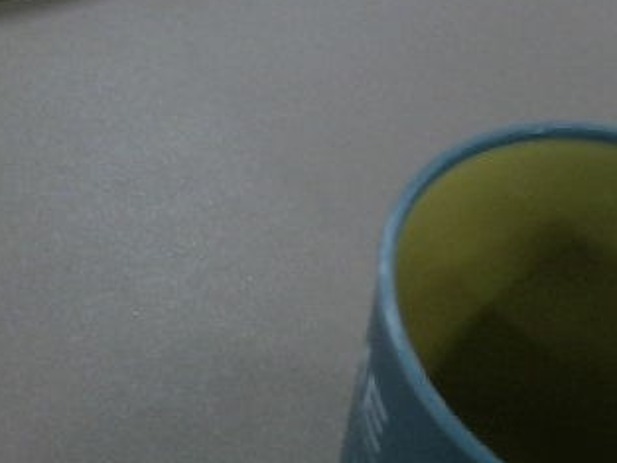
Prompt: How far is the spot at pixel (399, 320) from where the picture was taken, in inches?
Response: 5.2 in

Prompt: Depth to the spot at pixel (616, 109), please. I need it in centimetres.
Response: 32.9 cm

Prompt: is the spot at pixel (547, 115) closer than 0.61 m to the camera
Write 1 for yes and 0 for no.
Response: 1

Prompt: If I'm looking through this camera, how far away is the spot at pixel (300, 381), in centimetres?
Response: 23.6 cm

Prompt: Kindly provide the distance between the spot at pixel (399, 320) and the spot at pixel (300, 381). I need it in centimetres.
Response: 10.7 cm

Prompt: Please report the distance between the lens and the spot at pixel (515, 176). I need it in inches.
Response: 6.5 in

